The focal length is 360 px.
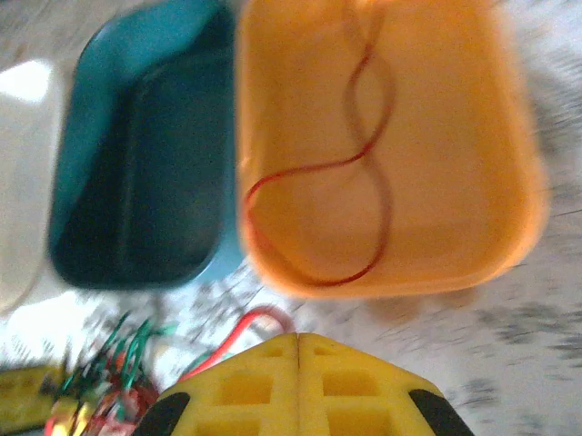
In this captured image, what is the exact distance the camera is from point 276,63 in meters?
0.30

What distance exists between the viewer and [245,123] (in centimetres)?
24.1

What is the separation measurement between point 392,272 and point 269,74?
18.1cm

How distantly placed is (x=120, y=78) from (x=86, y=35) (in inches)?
5.62

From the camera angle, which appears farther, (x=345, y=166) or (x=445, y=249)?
(x=345, y=166)

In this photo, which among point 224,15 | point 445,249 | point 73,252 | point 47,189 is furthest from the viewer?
point 47,189

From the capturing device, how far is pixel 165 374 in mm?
288

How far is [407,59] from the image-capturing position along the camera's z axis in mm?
278

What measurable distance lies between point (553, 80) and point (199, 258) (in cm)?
29.5

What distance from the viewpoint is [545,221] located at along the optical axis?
22.5 cm

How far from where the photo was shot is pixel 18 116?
404 mm

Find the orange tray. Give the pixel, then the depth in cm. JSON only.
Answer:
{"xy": [455, 182], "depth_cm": 24.5}

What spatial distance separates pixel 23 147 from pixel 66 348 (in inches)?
9.80

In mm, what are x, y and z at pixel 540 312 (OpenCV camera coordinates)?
(151, 58, 214)

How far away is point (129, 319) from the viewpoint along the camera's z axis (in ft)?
1.03

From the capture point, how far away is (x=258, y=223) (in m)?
0.23

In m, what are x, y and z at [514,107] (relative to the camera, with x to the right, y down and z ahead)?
(0.116, -0.058, 0.185)

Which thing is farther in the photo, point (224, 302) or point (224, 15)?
point (224, 15)
